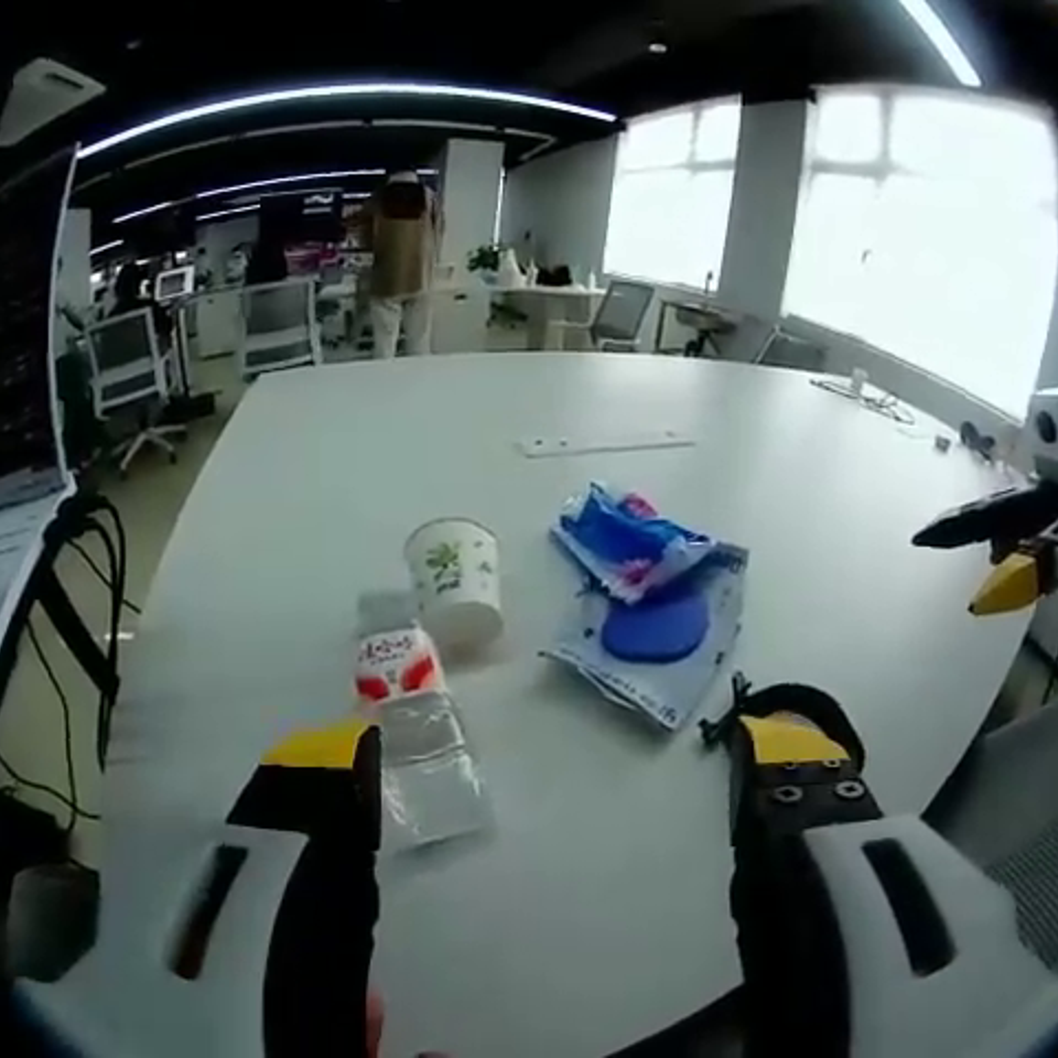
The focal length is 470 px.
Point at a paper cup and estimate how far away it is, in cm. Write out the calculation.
Pixel: (450, 552)
Opposite edges: (449, 518), (457, 648)
Size in the image = sqrt((457 - 449)**2 + (648 - 518)**2) = 130 px
Physical size ~ 9.4 cm
Depth = focal length * physical size / size in the image = 470 * 9.4 / 130 = 34.0 cm
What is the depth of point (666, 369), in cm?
115.6
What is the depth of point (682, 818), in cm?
22.0
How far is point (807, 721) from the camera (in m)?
0.280
